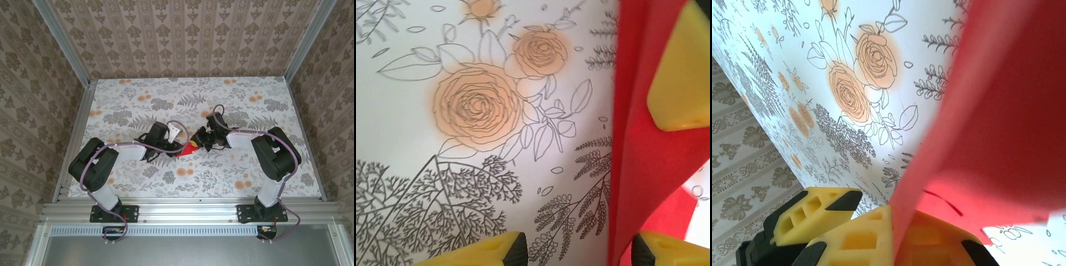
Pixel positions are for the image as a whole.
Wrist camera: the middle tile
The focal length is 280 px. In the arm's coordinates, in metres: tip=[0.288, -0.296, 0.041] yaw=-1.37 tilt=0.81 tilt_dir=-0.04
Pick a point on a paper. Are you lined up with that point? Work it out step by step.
Paper: pixel (650, 156)
Spot straight below the gripper: (564, 242)
Gap right in the picture ≈ 0.027 m
Gap up in the picture ≈ 0.030 m
Picture right, in the arm's axes = (cos(yaw), sin(yaw)) = (cos(-1.37), sin(-1.37)) = (0.199, -0.980)
Picture up, in the arm's axes = (-sin(yaw), cos(yaw)) = (0.980, 0.199)
Move = gap right × picture right + gap up × picture up = 0.027 × (0.199, -0.980) + 0.030 × (0.980, 0.199) = (0.035, -0.020) m
Goal = tip + move = (0.288, -0.296) + (0.035, -0.020) = (0.323, -0.316) m
Length of the move = √(0.035² + (-0.020)²) = 0.040 m
Lined up (within 0.02 m)? 0.040 ≥ 0.02, so no
